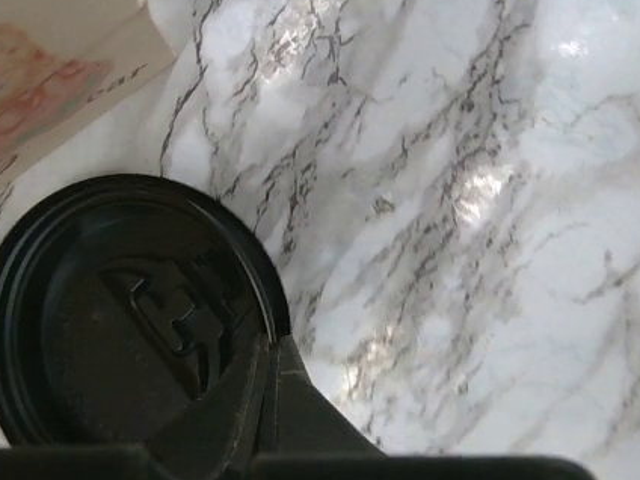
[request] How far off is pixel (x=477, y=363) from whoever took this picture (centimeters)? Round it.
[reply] Roughly 21 cm from the viewpoint.
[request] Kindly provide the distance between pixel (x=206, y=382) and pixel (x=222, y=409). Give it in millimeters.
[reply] Looks like 86 mm.
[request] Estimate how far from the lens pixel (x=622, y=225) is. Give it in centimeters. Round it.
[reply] Its depth is about 21 cm.
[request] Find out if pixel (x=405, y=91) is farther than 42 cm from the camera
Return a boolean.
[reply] False
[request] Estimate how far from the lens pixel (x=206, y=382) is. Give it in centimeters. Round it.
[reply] About 17 cm from the camera.
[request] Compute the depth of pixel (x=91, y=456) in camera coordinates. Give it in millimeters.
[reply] It's about 33 mm away.
